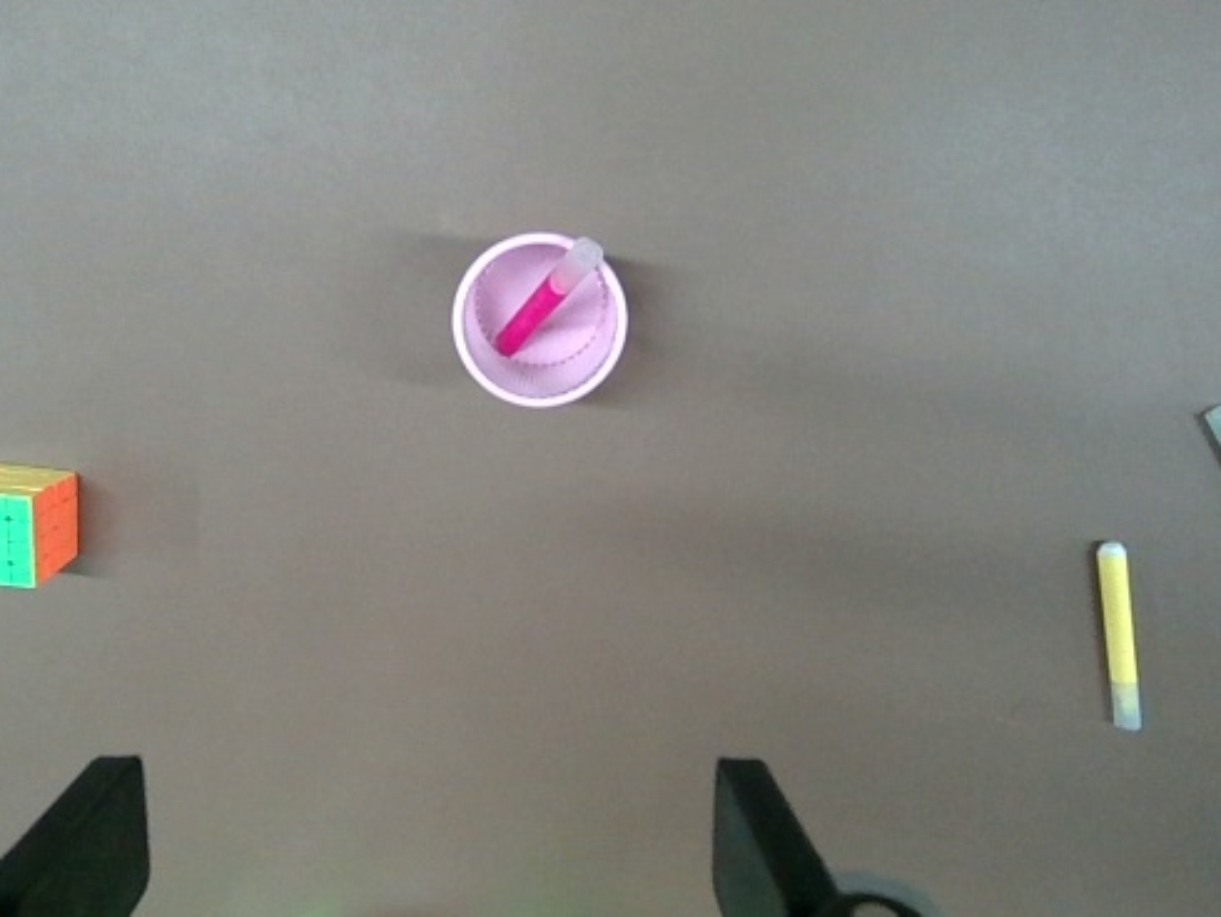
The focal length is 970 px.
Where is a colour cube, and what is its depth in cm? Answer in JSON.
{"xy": [6, 517], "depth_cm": 58.2}
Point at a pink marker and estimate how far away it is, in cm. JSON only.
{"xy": [581, 260], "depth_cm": 48.6}
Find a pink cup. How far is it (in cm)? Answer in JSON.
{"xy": [561, 380], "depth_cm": 54.6}
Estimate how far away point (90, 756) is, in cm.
68.9
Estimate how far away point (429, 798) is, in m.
0.685
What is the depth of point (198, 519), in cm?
64.0
